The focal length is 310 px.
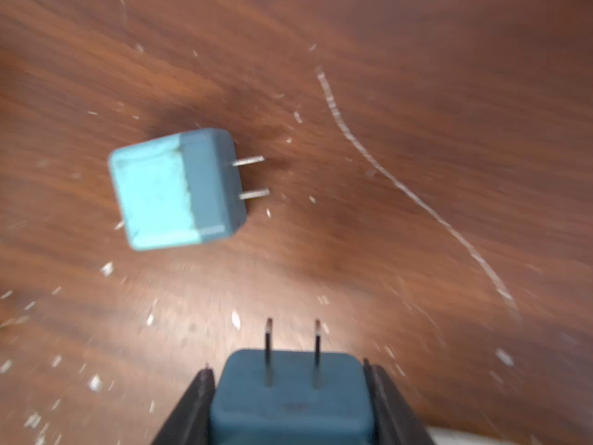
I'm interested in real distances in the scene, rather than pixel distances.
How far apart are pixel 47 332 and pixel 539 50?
27.0 centimetres

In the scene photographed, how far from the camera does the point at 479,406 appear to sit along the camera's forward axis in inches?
6.55

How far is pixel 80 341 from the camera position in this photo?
16.7 cm

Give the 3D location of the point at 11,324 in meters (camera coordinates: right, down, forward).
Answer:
(-0.164, 0.055, 0.167)

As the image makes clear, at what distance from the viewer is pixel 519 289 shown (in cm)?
15.2

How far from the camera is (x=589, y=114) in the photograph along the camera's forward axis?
0.14 metres

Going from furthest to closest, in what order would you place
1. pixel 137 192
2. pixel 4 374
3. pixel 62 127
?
pixel 4 374, pixel 62 127, pixel 137 192

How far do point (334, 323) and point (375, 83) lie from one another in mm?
106

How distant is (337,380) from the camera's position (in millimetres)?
83

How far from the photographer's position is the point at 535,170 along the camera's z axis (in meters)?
0.14

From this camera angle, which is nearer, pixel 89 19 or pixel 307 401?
pixel 307 401

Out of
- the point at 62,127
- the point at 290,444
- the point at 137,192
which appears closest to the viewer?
the point at 290,444

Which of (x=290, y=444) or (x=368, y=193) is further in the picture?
(x=368, y=193)

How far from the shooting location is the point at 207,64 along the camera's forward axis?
0.13 metres

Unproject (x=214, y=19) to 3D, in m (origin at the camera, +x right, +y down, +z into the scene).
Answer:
(-0.036, -0.082, 0.130)

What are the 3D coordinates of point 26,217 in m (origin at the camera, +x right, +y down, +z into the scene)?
(-0.143, -0.002, 0.153)

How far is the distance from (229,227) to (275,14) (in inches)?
3.38

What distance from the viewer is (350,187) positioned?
14.4 cm

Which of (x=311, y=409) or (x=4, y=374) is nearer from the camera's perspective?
(x=311, y=409)

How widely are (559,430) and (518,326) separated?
0.187 feet

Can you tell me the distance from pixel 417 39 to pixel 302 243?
0.09 meters

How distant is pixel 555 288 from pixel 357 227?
0.303 feet

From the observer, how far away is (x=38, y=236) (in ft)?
0.51
